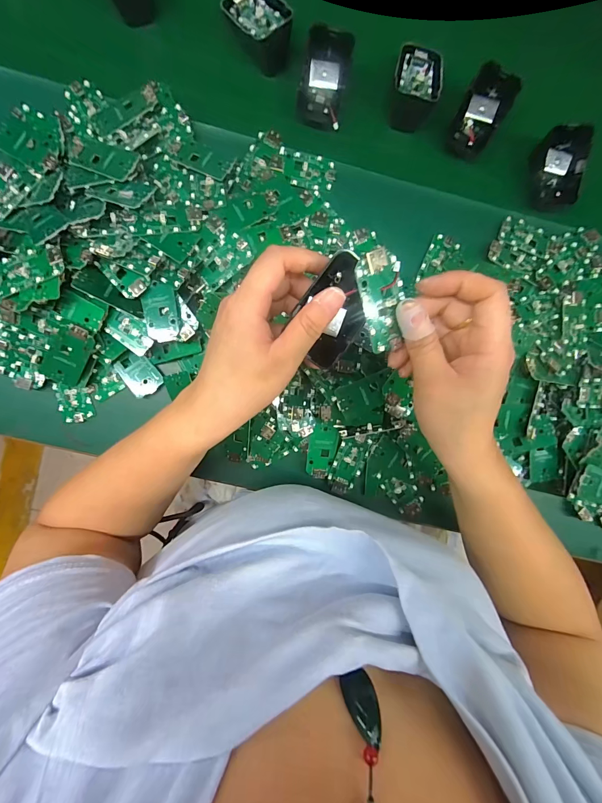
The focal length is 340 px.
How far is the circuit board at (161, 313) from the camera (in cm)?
31.1
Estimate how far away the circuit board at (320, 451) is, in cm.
35.1
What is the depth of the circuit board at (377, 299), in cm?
21.9
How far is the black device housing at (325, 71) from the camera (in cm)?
33.1
